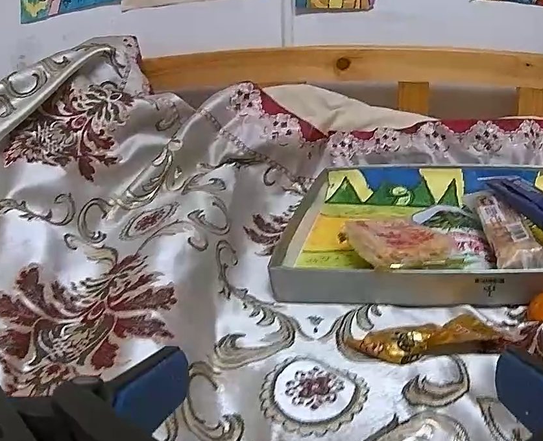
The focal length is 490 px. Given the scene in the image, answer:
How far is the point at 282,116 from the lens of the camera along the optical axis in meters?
0.614

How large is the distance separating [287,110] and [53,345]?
42.3 centimetres

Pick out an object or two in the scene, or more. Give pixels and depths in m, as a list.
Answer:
- grey tray (469, 288): 0.359 m
- gold-wrapped snack (420, 340): 0.318 m
- wooden rail (404, 64): 0.677 m
- shiny floral bedspread (80, 252): 0.447 m

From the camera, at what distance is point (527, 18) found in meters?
0.664

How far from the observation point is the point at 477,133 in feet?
1.914

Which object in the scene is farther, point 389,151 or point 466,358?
point 389,151

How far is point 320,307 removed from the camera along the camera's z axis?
402mm

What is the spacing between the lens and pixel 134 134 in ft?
1.902

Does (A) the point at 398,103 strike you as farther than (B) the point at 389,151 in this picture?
Yes

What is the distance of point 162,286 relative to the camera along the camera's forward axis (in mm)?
353

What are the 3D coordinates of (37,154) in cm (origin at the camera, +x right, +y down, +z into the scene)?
(-26.1, -7.3, 48.6)

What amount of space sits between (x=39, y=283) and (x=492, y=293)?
36.6cm

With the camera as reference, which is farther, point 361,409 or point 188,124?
point 188,124

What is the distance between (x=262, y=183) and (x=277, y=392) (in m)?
0.391

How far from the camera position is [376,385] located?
0.267 metres

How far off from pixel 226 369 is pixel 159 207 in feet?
0.840

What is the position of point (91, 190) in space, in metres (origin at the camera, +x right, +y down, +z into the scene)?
(-0.206, -0.034, 0.521)

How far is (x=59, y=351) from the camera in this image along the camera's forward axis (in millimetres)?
311
